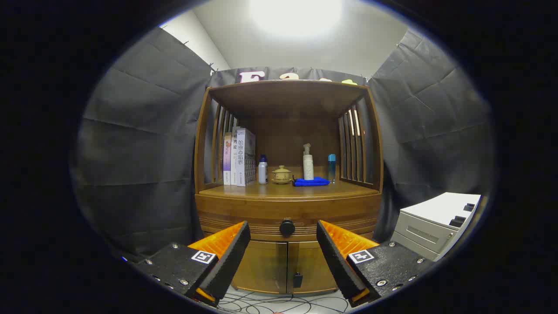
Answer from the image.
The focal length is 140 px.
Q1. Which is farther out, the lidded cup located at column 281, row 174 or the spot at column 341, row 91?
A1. the lidded cup located at column 281, row 174

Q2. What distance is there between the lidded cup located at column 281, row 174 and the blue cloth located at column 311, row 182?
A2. about 4.9 in

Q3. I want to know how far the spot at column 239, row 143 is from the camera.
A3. about 20.5 in

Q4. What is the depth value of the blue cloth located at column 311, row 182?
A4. about 20.9 in

